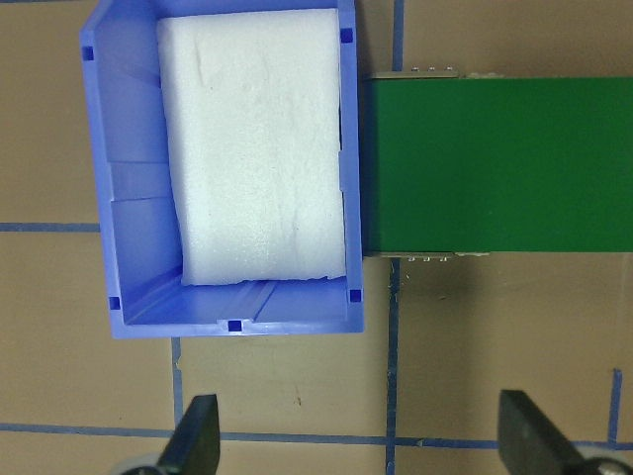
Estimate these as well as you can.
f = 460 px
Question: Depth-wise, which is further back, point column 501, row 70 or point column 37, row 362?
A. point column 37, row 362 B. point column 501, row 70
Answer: A

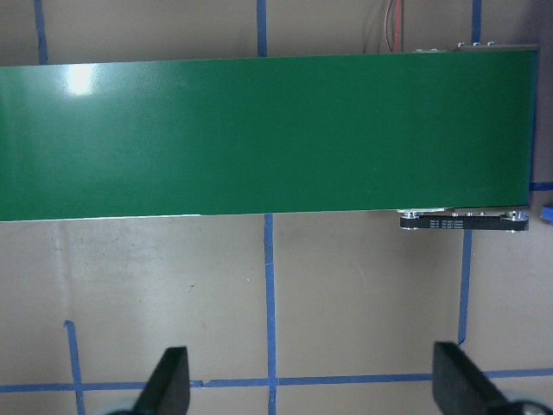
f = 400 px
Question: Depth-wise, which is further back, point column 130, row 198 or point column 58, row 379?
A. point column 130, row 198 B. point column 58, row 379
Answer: B

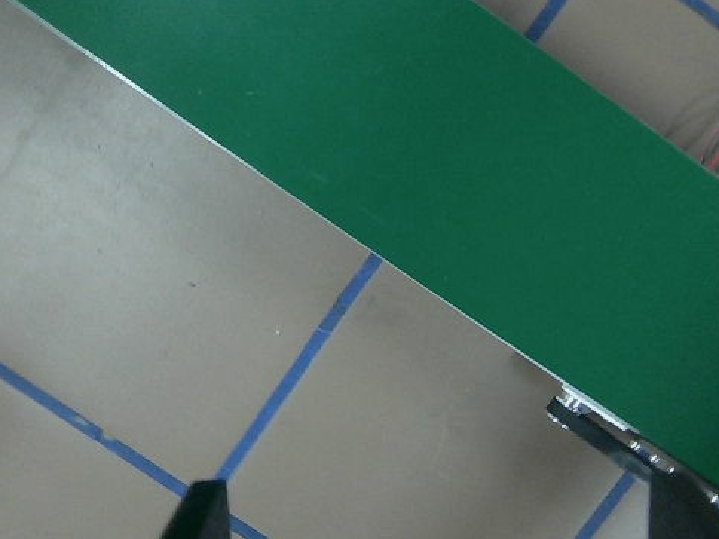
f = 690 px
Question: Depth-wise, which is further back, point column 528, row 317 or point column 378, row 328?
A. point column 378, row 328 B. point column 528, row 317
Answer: A

